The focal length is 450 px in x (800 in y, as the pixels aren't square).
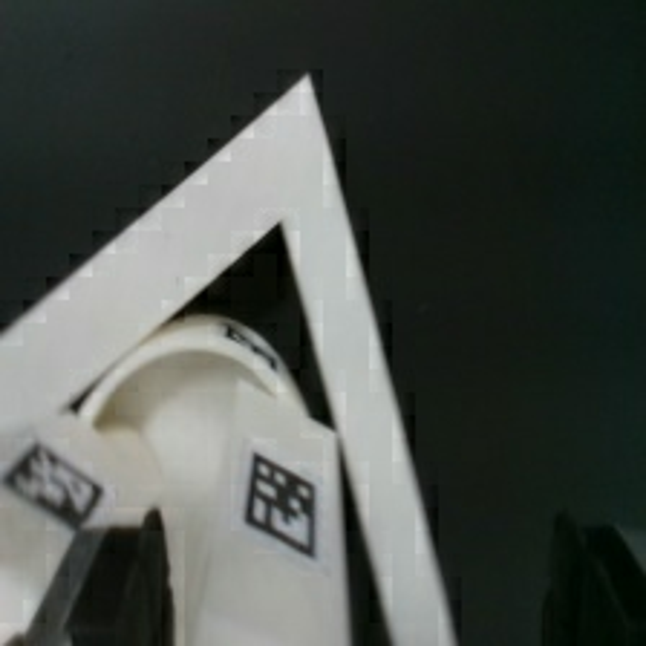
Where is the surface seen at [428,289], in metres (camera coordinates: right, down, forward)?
(0.043, -0.007, 0.196)

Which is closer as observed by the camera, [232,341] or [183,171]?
[232,341]

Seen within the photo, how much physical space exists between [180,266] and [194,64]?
0.171 feet

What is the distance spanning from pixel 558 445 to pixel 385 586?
0.319ft

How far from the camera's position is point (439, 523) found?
204 millimetres

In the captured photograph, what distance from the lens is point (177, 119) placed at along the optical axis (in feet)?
0.578

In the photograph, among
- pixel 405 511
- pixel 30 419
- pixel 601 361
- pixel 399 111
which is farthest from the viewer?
pixel 601 361

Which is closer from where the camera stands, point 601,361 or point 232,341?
point 232,341

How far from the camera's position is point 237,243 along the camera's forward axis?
15.3cm

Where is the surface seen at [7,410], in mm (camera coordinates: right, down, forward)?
(-101, 17, 144)

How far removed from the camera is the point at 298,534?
0.122 meters

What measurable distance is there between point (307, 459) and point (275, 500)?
2.0cm

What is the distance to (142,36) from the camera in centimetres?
17.2

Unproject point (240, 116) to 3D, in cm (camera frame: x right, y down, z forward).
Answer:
(-3.4, -4.5, 18.0)

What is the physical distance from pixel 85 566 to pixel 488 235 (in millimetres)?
172

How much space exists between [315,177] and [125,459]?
8.4 cm

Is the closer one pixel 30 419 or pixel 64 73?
pixel 30 419

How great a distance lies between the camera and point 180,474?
0.578 feet

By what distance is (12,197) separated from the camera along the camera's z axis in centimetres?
16.9

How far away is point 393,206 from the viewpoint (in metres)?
0.192

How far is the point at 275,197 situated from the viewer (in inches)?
6.06

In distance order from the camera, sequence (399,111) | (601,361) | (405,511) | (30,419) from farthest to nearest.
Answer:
(601,361) → (399,111) → (405,511) → (30,419)
